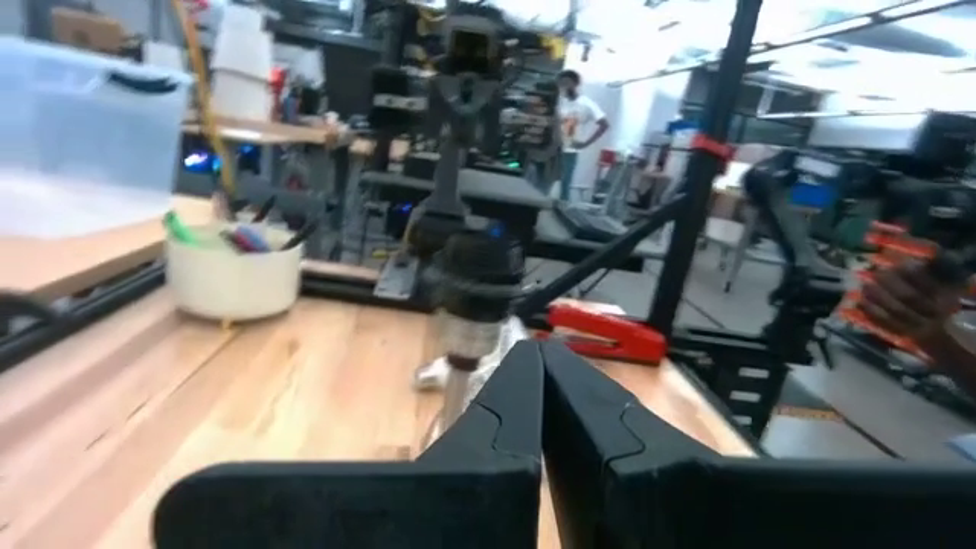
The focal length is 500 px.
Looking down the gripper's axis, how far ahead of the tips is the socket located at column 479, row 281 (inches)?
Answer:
~5.4 inches
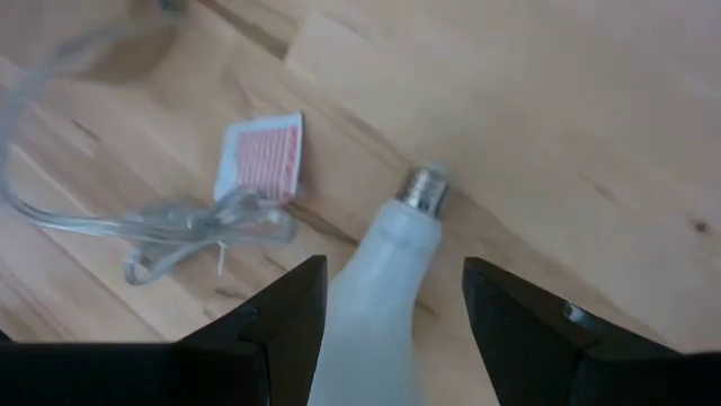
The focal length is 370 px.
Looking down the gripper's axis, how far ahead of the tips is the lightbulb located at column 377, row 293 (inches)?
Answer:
~1.3 inches
